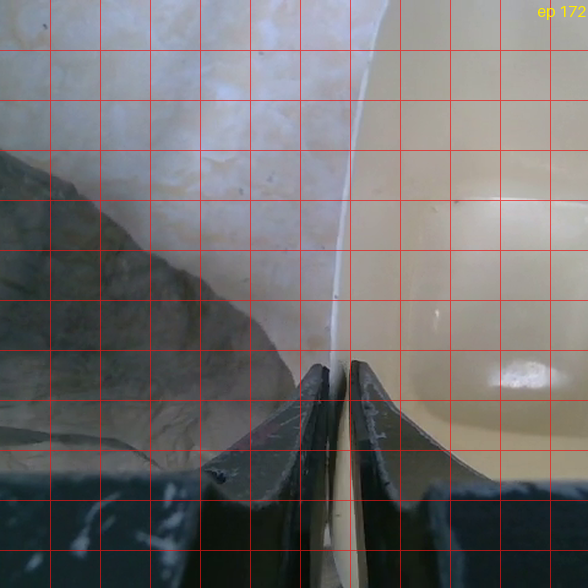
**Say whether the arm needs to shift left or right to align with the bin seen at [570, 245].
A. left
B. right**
B

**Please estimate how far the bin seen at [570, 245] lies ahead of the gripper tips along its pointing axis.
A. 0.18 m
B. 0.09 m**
A

